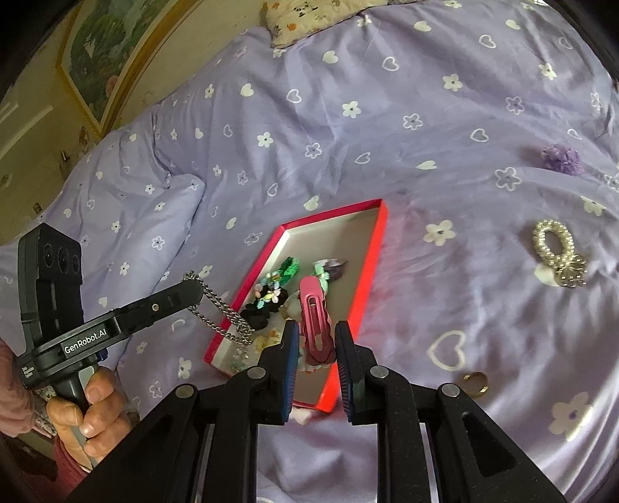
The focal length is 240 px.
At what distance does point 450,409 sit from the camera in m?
0.055

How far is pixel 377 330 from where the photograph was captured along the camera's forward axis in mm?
227

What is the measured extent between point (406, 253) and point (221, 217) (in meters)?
0.549

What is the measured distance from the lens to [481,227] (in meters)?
0.231

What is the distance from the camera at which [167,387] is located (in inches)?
12.55

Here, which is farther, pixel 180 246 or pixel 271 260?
pixel 180 246

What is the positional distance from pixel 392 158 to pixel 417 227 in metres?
0.184

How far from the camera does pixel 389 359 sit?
20.0cm

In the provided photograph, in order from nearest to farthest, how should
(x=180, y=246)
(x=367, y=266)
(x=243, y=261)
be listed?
(x=367, y=266), (x=243, y=261), (x=180, y=246)

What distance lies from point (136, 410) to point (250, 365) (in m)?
0.335

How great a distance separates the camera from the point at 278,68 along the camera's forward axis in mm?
424

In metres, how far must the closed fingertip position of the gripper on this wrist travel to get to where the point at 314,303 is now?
0.017

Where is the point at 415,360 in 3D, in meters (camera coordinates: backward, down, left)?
(-0.187, 0.085, -0.090)

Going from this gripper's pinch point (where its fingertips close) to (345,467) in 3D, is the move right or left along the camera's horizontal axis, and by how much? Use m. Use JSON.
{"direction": "right", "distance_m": 0.022}

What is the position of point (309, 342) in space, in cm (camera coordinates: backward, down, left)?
(-12.2, 4.1, 0.3)

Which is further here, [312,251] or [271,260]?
[271,260]

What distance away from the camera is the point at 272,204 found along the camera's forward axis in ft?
1.802

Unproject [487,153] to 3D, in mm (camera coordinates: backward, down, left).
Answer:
(-288, -188, -290)

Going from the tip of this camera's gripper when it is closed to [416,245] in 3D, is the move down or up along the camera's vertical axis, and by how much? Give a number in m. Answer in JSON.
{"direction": "up", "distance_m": 0.061}

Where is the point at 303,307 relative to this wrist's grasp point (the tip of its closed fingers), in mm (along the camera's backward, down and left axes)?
(-7, -12, 8)

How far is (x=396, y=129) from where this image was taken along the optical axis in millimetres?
425

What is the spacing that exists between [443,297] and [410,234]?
0.350ft

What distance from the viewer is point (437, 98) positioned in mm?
358

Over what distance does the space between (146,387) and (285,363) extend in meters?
0.475

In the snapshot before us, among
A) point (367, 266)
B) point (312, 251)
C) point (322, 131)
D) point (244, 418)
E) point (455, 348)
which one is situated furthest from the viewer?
point (322, 131)

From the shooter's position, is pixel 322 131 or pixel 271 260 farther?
pixel 322 131

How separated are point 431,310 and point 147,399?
510mm
